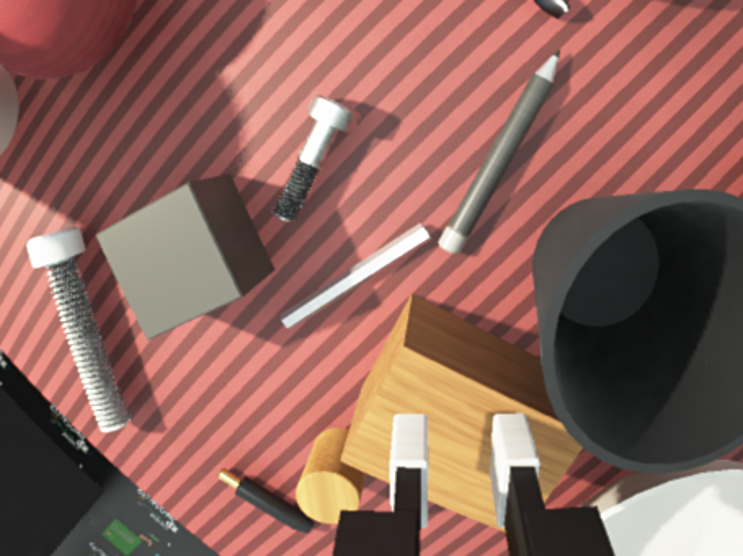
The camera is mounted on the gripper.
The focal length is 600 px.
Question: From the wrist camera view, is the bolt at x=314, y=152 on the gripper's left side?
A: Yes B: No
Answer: A: Yes

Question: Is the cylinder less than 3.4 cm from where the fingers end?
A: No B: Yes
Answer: A: No

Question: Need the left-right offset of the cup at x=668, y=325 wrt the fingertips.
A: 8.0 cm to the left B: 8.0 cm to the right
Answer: B: 8.0 cm to the right

